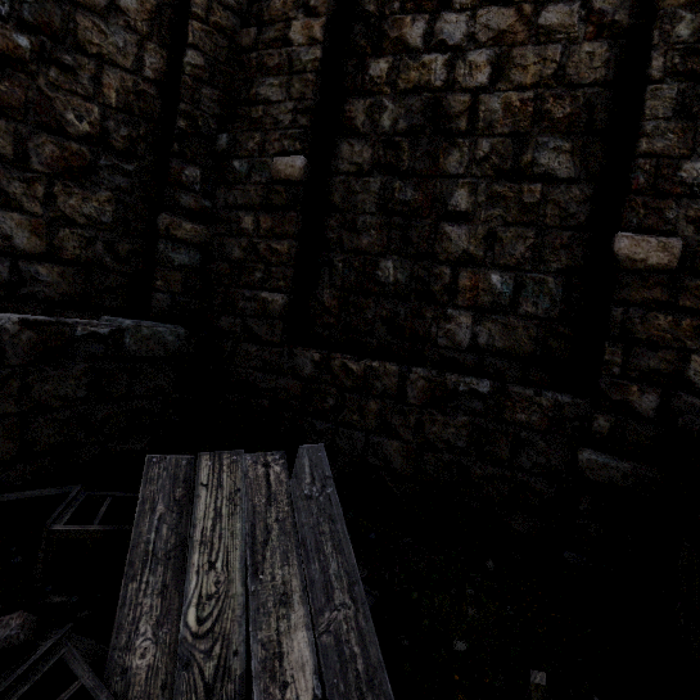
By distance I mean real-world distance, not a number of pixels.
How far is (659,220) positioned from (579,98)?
156cm

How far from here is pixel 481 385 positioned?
417cm

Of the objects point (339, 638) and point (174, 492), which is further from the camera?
point (174, 492)

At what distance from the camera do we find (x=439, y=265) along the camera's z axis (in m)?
4.57

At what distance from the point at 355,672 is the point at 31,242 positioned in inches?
209

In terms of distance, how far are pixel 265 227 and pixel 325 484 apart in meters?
3.27

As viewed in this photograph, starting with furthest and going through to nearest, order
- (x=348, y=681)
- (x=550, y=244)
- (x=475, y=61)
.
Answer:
(x=475, y=61) → (x=550, y=244) → (x=348, y=681)

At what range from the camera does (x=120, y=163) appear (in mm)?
5096

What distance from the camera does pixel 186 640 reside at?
2.42 metres

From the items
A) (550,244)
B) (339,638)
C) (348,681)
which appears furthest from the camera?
(550,244)

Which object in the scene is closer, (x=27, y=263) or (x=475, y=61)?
(x=475, y=61)

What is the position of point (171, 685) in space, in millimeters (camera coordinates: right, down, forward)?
(-933, 1766, 2273)

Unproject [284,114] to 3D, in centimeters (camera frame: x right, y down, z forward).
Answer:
(-78, -289, 502)

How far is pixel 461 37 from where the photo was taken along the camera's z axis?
445 centimetres

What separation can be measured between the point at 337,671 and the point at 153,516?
5.27ft

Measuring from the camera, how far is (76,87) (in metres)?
4.77

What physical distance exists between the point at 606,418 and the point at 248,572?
10.6 ft

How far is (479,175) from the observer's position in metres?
4.39

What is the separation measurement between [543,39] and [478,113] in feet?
3.08

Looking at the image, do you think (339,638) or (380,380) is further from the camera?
(380,380)

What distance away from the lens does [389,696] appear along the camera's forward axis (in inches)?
90.9

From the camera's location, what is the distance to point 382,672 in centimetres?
239

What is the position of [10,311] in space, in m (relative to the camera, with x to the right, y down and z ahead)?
(-3.76, -0.44, 4.81)
